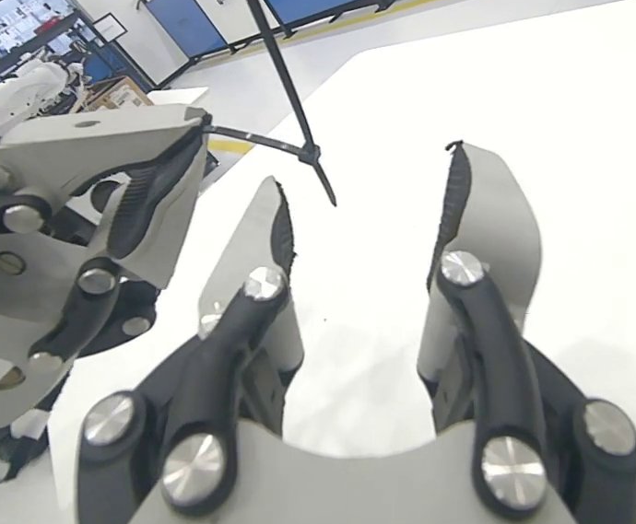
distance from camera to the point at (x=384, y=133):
15.8 inches
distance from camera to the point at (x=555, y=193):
9.5 inches
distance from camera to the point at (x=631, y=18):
11.5 inches
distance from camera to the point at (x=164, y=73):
187.4 inches
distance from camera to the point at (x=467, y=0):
76.0 inches
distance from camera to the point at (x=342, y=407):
9.7 inches
